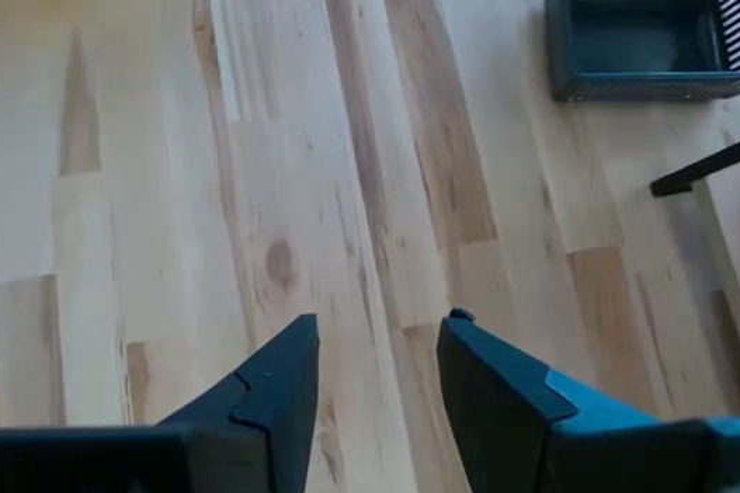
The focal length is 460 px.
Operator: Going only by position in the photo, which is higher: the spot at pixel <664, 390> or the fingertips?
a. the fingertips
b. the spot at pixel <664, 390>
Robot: a. the fingertips
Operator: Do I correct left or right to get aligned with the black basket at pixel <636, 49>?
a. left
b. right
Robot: b. right
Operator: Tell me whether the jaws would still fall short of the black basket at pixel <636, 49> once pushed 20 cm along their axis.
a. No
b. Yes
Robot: b. Yes
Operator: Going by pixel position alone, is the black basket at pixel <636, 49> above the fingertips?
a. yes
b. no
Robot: a. yes
